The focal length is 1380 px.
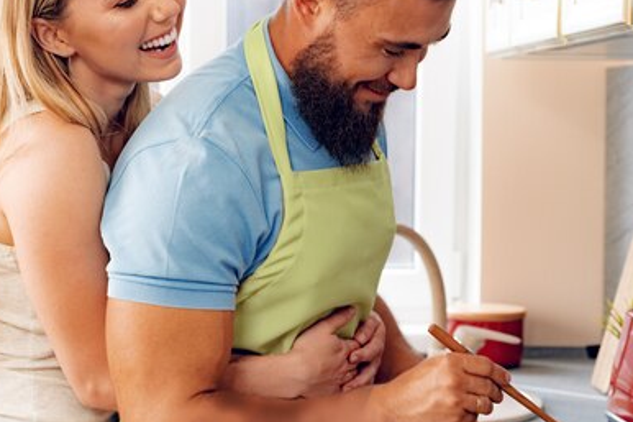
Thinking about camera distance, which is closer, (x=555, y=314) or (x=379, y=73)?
(x=379, y=73)

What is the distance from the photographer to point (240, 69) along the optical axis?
157 cm

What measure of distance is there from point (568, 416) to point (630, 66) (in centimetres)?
81

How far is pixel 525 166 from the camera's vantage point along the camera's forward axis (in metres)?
2.97

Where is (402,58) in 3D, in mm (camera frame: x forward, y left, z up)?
(1549, -96, 171)

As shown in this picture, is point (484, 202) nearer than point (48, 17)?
No

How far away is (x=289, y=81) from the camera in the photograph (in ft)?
5.17

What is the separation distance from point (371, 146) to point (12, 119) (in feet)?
1.48

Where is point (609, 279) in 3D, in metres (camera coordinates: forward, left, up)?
(2.95, -0.62, -0.15)

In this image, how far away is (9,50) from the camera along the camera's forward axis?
5.74ft

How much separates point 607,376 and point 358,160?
3.71 feet

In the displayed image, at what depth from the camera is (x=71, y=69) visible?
71.0 inches

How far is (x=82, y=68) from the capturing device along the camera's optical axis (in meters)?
1.80

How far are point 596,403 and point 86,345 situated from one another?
1.18 metres

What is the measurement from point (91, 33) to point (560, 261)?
151 centimetres

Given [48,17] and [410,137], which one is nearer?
[48,17]

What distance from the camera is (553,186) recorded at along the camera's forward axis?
9.76 feet

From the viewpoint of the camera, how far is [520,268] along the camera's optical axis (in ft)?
9.78

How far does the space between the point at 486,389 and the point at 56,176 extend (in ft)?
1.82

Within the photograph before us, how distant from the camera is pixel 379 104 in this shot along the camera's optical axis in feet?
5.26

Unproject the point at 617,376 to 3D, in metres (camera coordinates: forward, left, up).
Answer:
(2.06, -0.45, -0.25)
